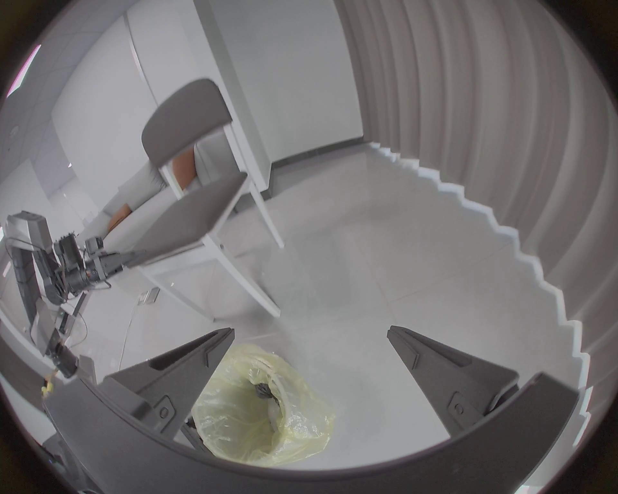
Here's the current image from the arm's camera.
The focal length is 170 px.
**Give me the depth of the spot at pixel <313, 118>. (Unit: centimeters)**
It's about 164.6cm away.

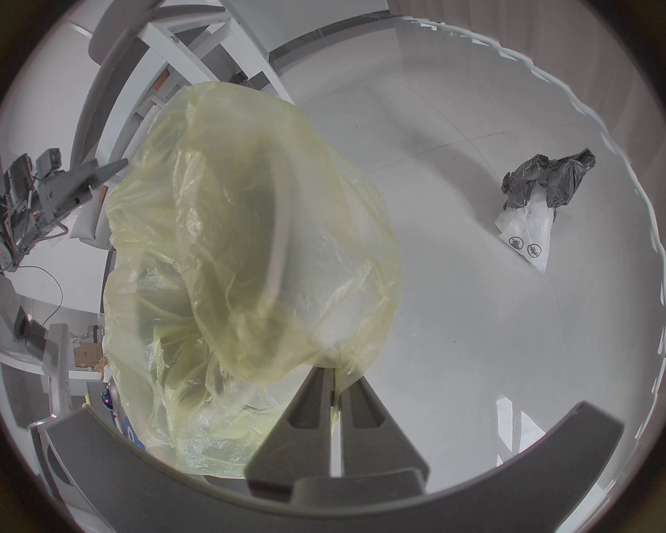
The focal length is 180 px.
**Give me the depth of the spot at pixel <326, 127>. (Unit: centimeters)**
It's about 43.2cm away.

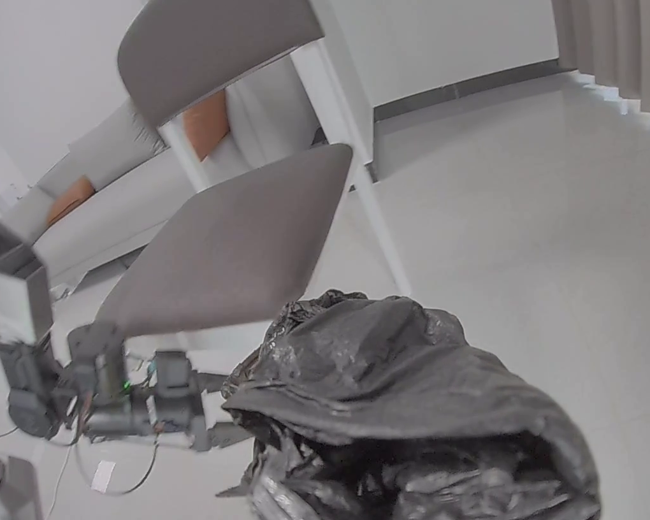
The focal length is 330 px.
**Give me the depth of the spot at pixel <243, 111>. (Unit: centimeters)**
It's about 119.6cm away.

